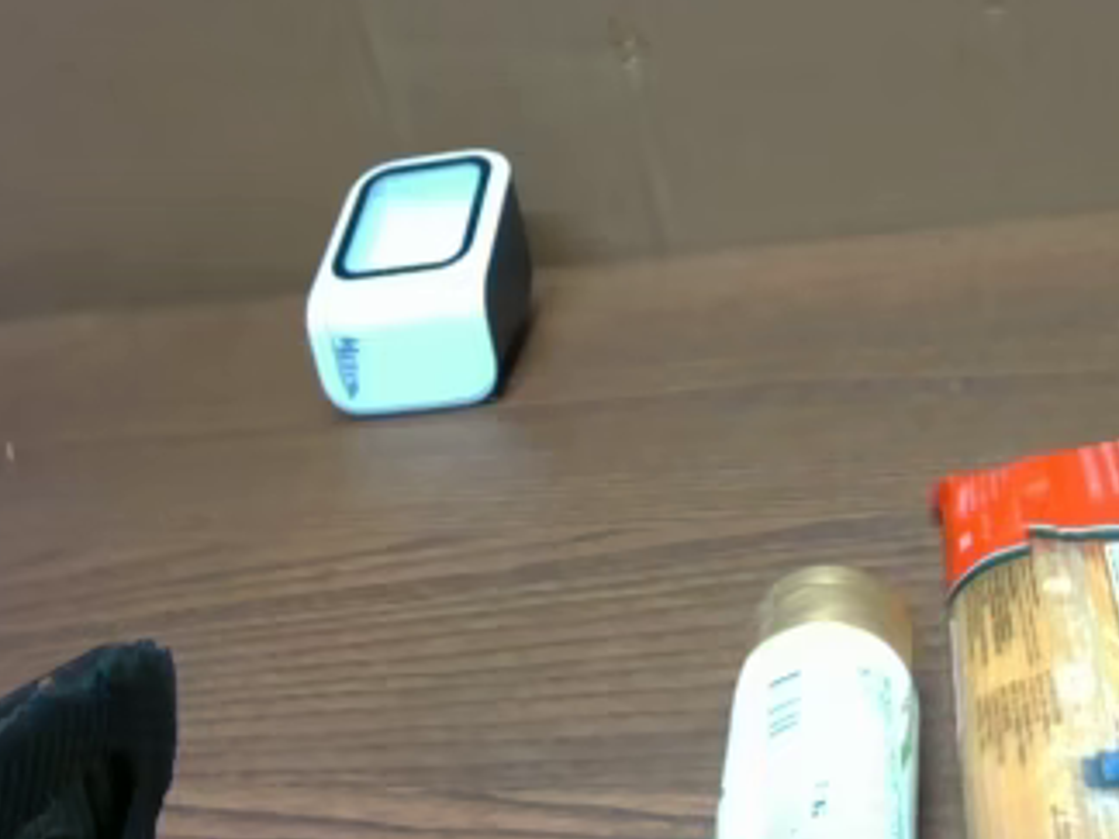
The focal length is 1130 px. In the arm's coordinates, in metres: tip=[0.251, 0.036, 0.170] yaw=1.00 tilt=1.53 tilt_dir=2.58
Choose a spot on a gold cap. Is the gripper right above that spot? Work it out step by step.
Gold cap: at (837, 605)
Spot straight below the gripper: below the picture
Error right in the picture ≈ 0.009 m
Error up in the picture ≈ 0.162 m
Picture right, in the arm's axes = (cos(yaw), sin(yaw)) = (cos(1.00), sin(1.00)) = (0.540, 0.841)
Picture up, in the arm's axes = (-sin(yaw), cos(yaw)) = (-0.841, 0.540)
Move = error right × picture right + error up × picture up = 0.009 × (0.540, 0.841) + 0.162 × (-0.841, 0.540) = (-0.131, 0.095) m
Goal = tip + move = (0.251, 0.036) + (-0.131, 0.095) = (0.120, 0.131) m
Length of the move = √((-0.131)² + 0.095²) = 0.162 m
Lined up (within 0.02 m)? 0.162 ≥ 0.02, so no
